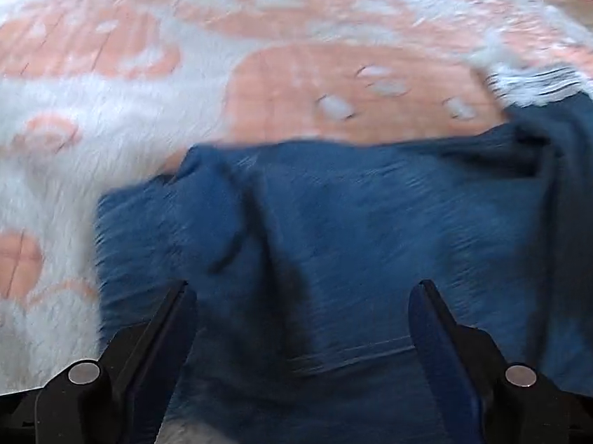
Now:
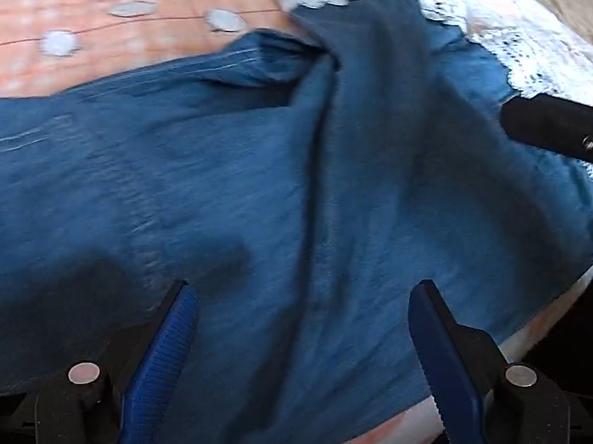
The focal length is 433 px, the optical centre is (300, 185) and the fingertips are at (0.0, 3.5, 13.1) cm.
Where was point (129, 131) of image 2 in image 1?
[448, 181]
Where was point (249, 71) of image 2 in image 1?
[505, 152]
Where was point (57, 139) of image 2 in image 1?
[398, 179]
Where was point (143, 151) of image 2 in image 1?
[462, 196]
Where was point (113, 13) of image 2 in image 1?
[373, 90]
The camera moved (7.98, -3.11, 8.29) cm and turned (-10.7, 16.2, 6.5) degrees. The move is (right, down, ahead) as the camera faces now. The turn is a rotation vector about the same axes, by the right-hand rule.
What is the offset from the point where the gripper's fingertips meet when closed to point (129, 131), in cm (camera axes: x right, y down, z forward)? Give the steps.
In image 1: (448, 181)
Lens distortion: too large to triangulate
Estimated depth ≈ 16.3 cm
Right of the camera ≈ -6.9 cm
Down from the camera ≈ -2.2 cm
From the fingertips = (right, down, depth) - fingertips = (-6.9, -2.2, 16.3) - (0.0, 3.5, 13.1) = (-6.9, -5.7, 3.2) cm
Would the fingertips close on that exact spot? no
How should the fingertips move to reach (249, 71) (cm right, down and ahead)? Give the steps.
In image 1: (505, 152)
Lens distortion: too large to triangulate
Estimated depth ≈ 20.7 cm
Right of the camera ≈ -2.5 cm
Down from the camera ≈ -5.6 cm
From the fingertips = (right, down, depth) - fingertips = (-2.5, -5.6, 20.7) - (0.0, 3.5, 13.1) = (-2.5, -9.1, 7.6) cm
Would the fingertips close on that exact spot? no
